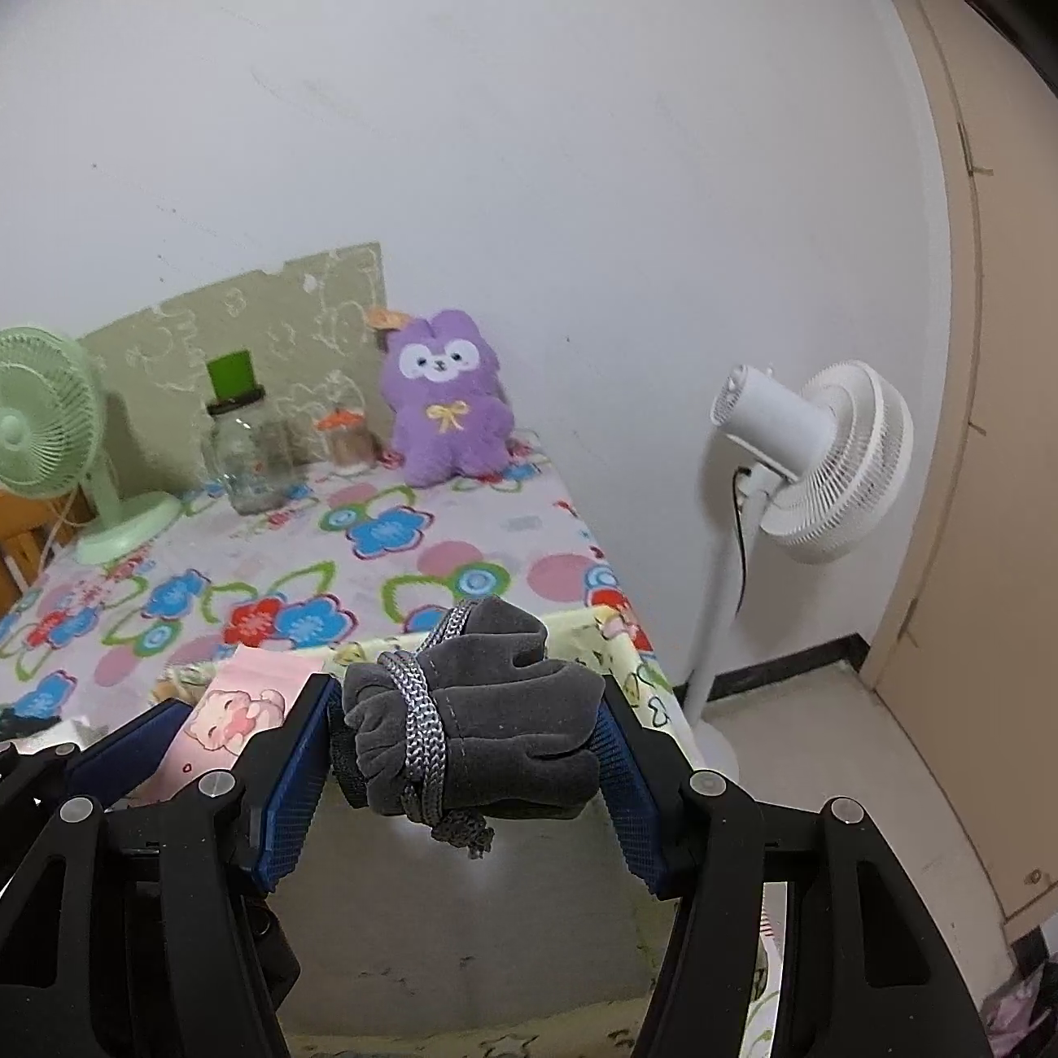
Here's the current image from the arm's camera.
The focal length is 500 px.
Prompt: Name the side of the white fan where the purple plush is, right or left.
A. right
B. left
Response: B.

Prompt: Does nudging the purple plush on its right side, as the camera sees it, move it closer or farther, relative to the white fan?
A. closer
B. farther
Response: B.

